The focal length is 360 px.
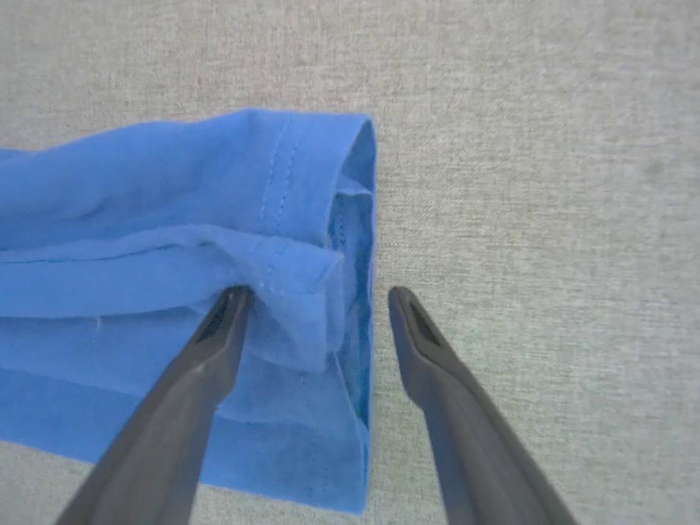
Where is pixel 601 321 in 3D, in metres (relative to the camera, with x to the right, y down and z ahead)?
(0.076, 0.018, 0.117)

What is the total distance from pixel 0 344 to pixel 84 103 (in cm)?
9.8

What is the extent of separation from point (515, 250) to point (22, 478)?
0.723ft

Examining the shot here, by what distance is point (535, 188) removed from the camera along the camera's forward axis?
116 mm

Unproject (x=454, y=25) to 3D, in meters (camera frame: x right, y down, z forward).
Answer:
(0.033, -0.076, 0.117)

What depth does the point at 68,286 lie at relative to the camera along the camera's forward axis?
0.345ft

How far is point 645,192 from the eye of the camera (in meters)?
0.115

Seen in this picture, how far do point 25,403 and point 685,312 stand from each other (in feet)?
0.758

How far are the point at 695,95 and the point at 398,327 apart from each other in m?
0.114

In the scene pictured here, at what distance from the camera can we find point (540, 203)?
0.381ft

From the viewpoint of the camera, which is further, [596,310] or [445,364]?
[596,310]

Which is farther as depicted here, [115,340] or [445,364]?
[115,340]

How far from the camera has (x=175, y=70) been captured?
0.123 meters

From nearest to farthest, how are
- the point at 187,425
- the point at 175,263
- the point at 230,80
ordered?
the point at 187,425
the point at 175,263
the point at 230,80

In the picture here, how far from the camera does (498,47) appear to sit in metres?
0.117

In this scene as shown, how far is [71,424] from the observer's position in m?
0.126

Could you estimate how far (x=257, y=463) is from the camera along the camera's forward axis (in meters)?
0.119

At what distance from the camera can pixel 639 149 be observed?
4.53 inches

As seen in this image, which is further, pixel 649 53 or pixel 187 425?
pixel 649 53

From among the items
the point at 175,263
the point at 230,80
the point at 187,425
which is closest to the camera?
the point at 187,425

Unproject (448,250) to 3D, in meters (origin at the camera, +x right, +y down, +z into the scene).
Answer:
(0.031, -0.004, 0.118)

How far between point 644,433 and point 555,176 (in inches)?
3.28

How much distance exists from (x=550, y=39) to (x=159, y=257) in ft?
0.449
